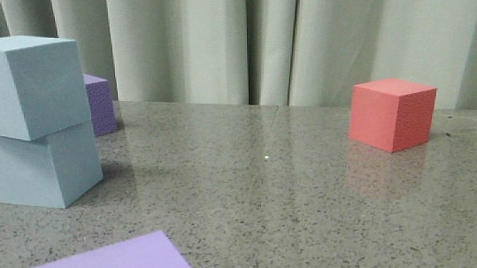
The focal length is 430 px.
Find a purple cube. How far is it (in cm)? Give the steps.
Pixel: (98, 88)
Edges: (96, 77), (106, 134)
Size in the image = √((106 − 96)² + (134 − 77)²) = 58 px
Real size ≈ 6.3 cm
Depth = focal length × real size / size in the image = 430 × 6.3 / 58 = 46.7 cm
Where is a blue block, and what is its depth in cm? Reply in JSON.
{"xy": [34, 96], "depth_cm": 30.5}
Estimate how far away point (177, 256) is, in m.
0.182
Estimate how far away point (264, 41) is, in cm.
59.3
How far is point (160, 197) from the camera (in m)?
0.362
